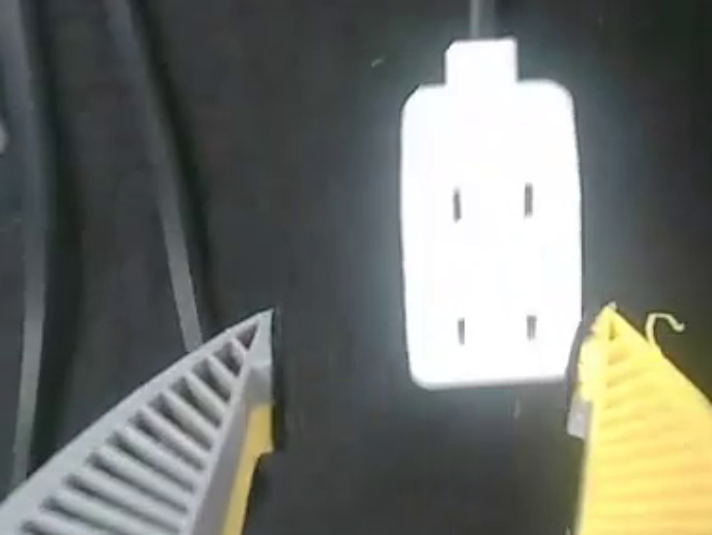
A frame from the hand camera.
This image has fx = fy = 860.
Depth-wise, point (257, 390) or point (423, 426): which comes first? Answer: point (257, 390)
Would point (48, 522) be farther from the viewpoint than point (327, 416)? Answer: no
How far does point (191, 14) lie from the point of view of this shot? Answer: 158 mm
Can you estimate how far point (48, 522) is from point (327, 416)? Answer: 87 mm
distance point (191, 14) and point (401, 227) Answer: 56 mm
